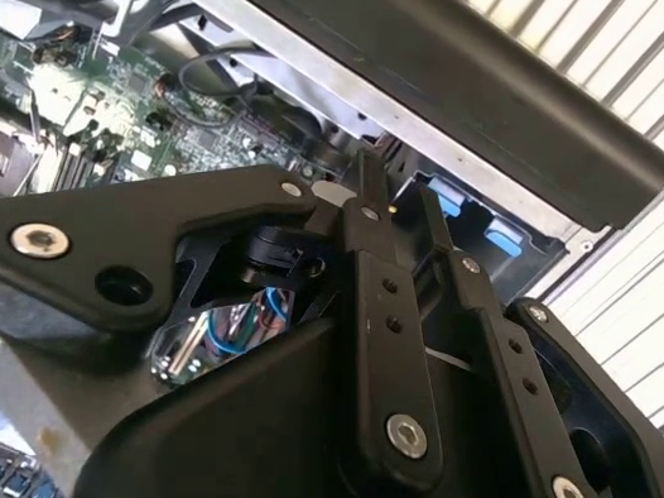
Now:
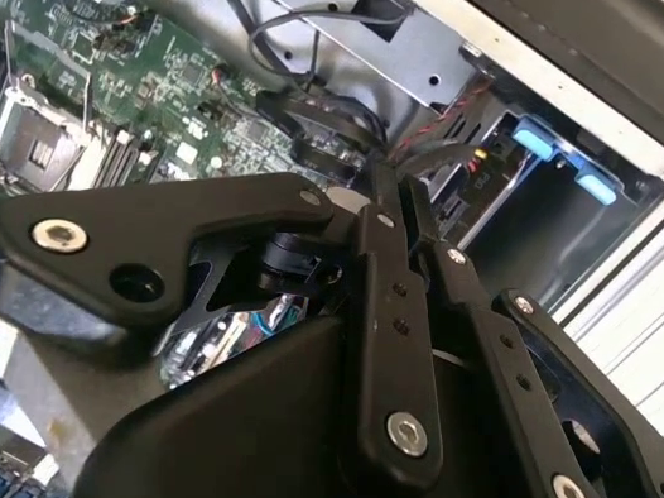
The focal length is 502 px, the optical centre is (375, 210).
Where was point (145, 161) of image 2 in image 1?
[100, 171]
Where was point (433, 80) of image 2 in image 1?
[361, 116]
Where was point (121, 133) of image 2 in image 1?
[73, 145]
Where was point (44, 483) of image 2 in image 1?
[36, 466]
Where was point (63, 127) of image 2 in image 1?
[15, 136]
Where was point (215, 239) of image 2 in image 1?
on the gripper
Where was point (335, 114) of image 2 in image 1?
[281, 124]
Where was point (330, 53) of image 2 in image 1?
hidden
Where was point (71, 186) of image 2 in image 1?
[32, 191]
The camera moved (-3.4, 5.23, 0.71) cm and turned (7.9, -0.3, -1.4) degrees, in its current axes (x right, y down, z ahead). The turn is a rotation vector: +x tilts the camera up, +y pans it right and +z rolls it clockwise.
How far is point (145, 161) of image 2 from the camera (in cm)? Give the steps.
Same point in image 1: (100, 171)
Lens distortion: small
With the camera's turn undone = (100, 171) rotated by (-7.9, 0.3, 1.4) degrees = (104, 234)
Disparity in y = 234 - 161 = 73 px
Pixels from centre = 234 - 210 = 24 px
Depth = (focal length * move down - pixels from centre * move ahead) / disparity = (502 * 5.23 - 24 * 0.71) / 73 = (2625.46 - 17.04) / 73 = 2608.42 / 73 = 35.7 cm
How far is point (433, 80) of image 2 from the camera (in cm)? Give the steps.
Same point in image 1: (361, 116)
Lens distortion: small
With the camera's turn undone = (361, 116) rotated by (-7.9, 0.3, 1.4) degrees = (365, 186)
Disparity in y = 186 - 80 = 106 px
Pixels from centre = 186 - 210 = -24 px
Depth = (focal length * move down - pixels from centre * move ahead) / disparity = (502 * 5.23 - (-24) * 0.71) / 106 = (2625.46 - (-17.04)) / 106 = 2642.5 / 106 = 24.9 cm
